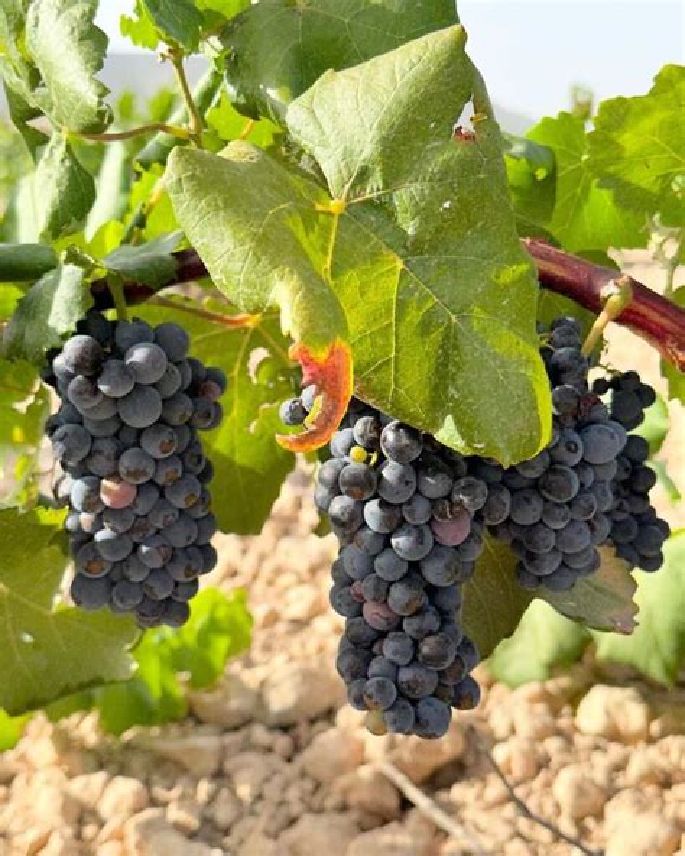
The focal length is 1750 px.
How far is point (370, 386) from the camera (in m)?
0.782
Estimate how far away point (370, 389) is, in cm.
78.2
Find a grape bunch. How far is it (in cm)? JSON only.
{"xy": [401, 568], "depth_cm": 81.6}
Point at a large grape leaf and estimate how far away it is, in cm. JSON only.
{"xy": [389, 245], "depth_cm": 78.5}
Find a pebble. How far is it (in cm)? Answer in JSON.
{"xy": [613, 715], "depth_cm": 114.1}
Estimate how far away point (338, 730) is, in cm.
115.3
